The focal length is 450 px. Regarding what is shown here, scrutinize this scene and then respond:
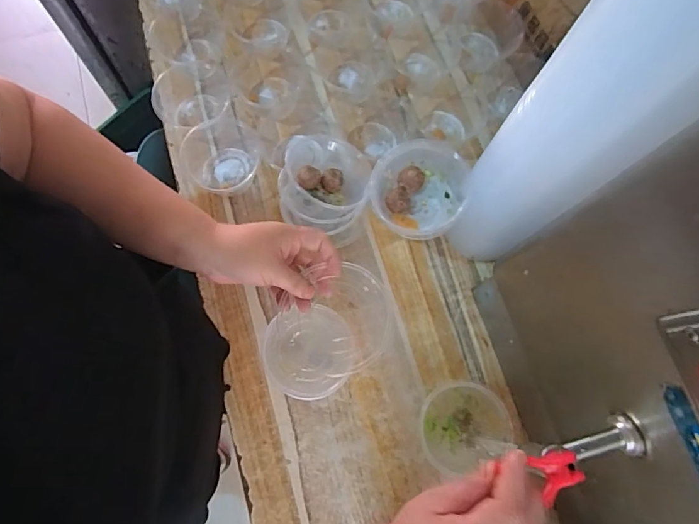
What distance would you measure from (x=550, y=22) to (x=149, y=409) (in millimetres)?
688

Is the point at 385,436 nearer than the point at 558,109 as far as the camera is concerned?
No

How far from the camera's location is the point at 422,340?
62.1 cm

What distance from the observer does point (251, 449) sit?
0.561m

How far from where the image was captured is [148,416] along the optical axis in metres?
0.358

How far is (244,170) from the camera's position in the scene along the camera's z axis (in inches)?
26.05

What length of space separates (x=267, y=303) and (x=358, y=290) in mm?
124

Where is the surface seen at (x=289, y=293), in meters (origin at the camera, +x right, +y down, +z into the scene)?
(-0.061, 0.032, 0.457)

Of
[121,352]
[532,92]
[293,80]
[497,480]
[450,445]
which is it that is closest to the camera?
[497,480]

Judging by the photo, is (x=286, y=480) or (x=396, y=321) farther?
(x=396, y=321)

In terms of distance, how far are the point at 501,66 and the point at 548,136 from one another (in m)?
0.362

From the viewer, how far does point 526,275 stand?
0.482 m

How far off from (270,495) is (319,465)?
6.8 centimetres

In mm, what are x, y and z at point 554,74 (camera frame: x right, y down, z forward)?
(167, -154, 381)

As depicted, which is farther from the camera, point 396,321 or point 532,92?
point 396,321

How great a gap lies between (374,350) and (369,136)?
320 millimetres

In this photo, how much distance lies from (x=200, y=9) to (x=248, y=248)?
50.9 cm

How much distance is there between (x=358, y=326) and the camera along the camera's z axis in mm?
615

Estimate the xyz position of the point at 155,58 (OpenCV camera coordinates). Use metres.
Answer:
(-0.307, -0.321, 0.691)

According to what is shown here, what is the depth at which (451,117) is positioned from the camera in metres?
0.709

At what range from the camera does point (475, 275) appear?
0.649 metres

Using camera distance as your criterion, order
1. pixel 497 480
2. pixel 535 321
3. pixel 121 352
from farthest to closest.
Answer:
1. pixel 535 321
2. pixel 121 352
3. pixel 497 480

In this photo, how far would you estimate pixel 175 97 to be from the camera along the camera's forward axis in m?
0.688
